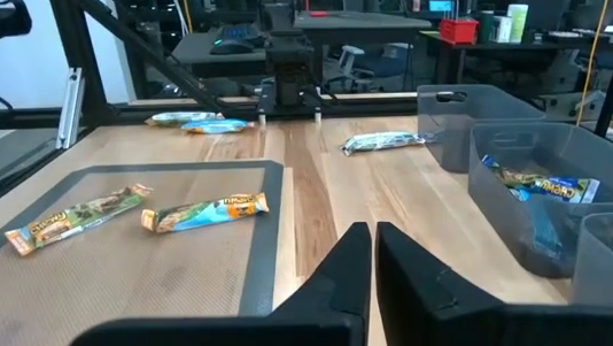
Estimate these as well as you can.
distance from camera to the surface at (57, 17): 666 millimeters.
camera depth of the surface at (371, 27): 1093 millimeters.
estimated depth of the surface at (288, 218): 423 millimeters.
depth to the surface at (541, 74): 3345 millimeters.
the surface at (84, 282) vs the surface at (268, 29) nearer: The surface at (84, 282).
3D distance between the surface at (541, 74) and the surface at (371, 27): 3069 millimeters.
line length the surface at (288, 218) to the surface at (57, 17): 567 millimeters.
